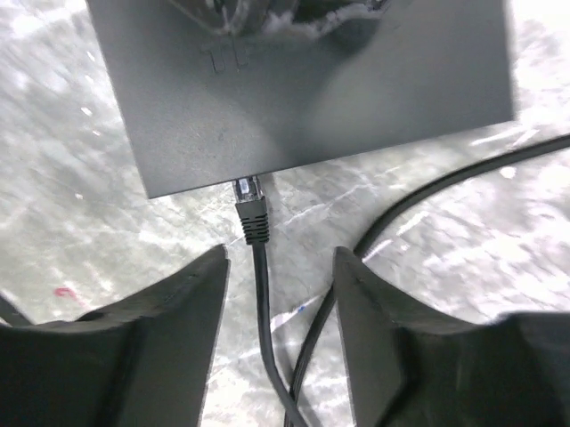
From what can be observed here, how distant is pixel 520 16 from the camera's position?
0.152 meters

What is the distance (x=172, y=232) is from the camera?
0.186 metres

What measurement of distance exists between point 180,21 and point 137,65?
0.025 metres

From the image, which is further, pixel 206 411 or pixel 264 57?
pixel 206 411

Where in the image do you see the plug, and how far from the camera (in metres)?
[251, 212], 0.163 metres

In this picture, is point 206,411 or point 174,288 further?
point 206,411

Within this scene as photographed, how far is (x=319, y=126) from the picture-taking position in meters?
0.144

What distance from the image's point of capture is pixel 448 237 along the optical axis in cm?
17.8

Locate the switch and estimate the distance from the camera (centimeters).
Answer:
[303, 80], 14.0 centimeters

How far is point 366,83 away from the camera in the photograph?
139 millimetres

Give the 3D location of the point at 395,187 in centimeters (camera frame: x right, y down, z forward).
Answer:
(5.1, -1.2, 17.3)

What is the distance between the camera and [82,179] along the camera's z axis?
0.182m

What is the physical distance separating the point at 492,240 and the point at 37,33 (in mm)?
245

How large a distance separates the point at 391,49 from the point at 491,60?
0.039 m

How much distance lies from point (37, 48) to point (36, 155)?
0.171ft

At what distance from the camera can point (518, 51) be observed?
0.510ft

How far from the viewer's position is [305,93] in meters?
0.142

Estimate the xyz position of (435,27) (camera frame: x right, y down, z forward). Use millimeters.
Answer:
(55, -71, 133)

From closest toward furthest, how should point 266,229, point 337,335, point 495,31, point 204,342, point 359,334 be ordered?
1. point 359,334
2. point 204,342
3. point 495,31
4. point 266,229
5. point 337,335
